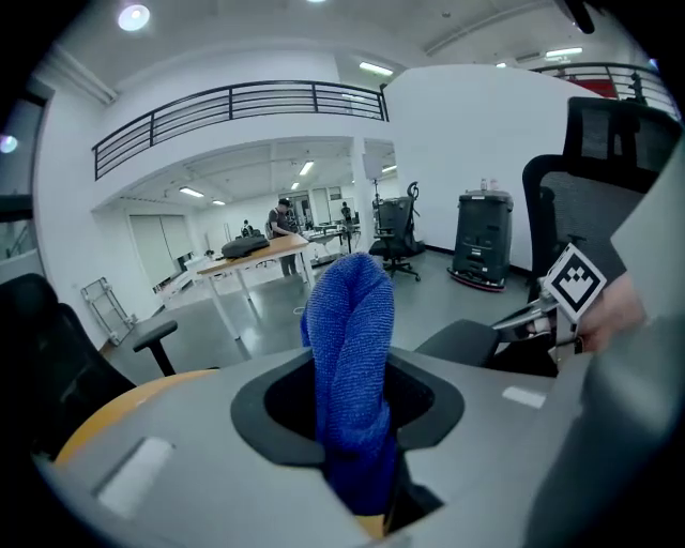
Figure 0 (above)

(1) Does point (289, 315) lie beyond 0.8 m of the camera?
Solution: Yes
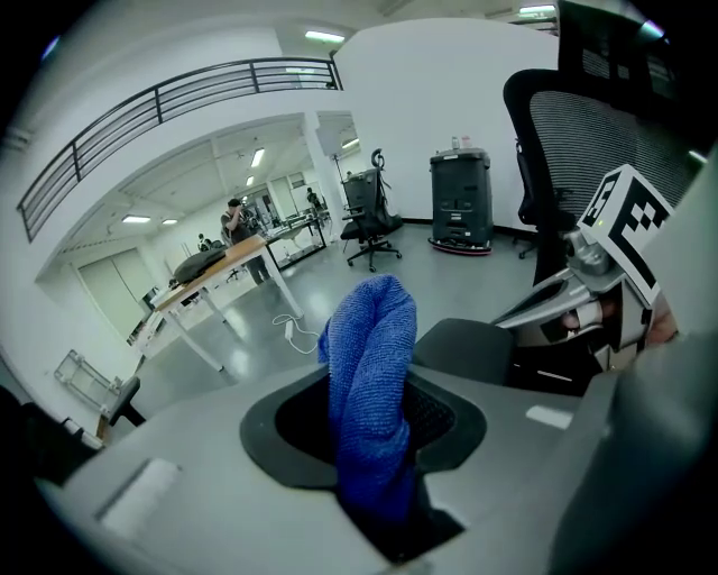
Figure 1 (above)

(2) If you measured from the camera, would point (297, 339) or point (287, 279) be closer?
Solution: Point (297, 339)
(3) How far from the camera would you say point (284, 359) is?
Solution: About 1.16 m
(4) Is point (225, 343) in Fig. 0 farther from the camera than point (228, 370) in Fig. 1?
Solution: Yes
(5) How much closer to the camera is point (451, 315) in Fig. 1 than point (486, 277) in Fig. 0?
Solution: 0.31 m
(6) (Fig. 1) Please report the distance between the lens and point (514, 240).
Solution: About 1.57 m
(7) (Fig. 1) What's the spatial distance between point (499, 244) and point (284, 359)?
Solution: About 2.53 m
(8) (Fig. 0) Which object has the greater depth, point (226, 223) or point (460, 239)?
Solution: Point (226, 223)
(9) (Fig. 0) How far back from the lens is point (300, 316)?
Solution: About 1.66 m
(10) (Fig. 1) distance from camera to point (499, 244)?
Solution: About 1.67 m
